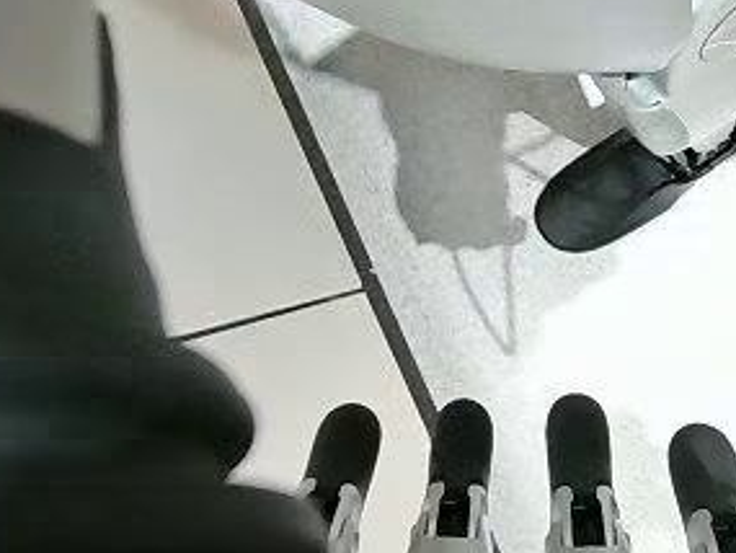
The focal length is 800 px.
Operator: Distance of the spot at pixel (654, 239) from the lens? Use mm. Roughly is fine.
Robot: roughly 560 mm
Operator: If you measured straight from the spot at pixel (556, 381) to the spot at pixel (414, 127) with a ruler, what would you get? Use mm. Roughly is fine.
Robot: roughly 220 mm
Operator: How far is the spot at pixel (223, 200) from where the picture was taken? Use mm. Roughly is fine.
Robot: roughly 450 mm
Operator: Depth of the spot at pixel (724, 275) from the viewer? Use mm. Roughly is fine.
Robot: roughly 547 mm
Operator: Could you estimate how far the spot at pixel (414, 127) is from the camera? Use mm. Roughly is fine.
Robot: roughly 610 mm
Operator: How far does the spot at pixel (352, 71) lie from the point of view of this shot? Use mm. Roughly is fine.
Robot: roughly 623 mm
Operator: What is the depth value of the spot at pixel (556, 381)? Use mm. Roughly is fine.
Robot: roughly 585 mm
Operator: Find the distance between the spot at pixel (442, 386) and the camera. Use mm. Roughly is fine.
Robot: roughly 609 mm
